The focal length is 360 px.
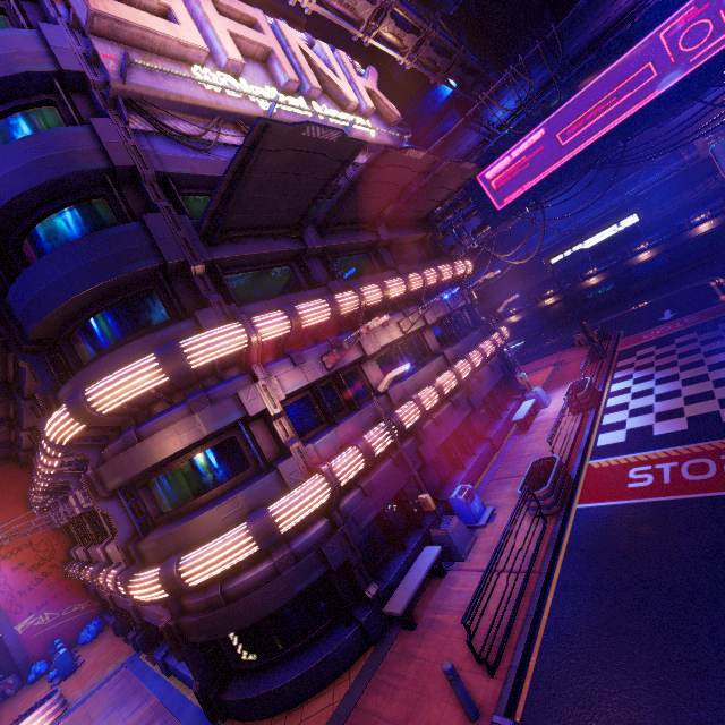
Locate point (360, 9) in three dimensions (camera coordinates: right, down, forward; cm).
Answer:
(-9, -1912, 1964)

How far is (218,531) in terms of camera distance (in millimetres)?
9164

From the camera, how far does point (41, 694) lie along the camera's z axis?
59.4 feet

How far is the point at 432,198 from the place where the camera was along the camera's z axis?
18922 millimetres

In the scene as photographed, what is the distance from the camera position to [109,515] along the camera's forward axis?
10.2m

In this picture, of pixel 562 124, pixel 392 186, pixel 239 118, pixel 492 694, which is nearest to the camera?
pixel 492 694

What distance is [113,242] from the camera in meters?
9.48

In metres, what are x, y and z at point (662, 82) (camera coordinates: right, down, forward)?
(14.83, -13.87, 17.94)

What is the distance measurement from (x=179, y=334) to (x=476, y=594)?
9409mm

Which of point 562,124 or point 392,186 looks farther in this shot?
point 562,124

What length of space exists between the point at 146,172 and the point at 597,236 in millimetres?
22527

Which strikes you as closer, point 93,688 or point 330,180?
point 330,180

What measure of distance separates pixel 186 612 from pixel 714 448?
619 inches

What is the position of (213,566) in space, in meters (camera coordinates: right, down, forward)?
(-3.48, 4.78, 8.48)

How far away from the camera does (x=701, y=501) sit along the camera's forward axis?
350 inches

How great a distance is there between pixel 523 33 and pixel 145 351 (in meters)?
62.1

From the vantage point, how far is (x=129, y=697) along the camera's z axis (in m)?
13.6

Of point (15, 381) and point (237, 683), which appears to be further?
point (15, 381)

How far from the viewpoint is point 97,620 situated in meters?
23.1

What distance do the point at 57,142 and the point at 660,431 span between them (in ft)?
66.5

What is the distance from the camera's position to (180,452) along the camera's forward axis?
30.8 ft

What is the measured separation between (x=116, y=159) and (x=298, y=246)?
5.84 metres

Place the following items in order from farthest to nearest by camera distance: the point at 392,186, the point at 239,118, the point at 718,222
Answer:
the point at 718,222, the point at 392,186, the point at 239,118
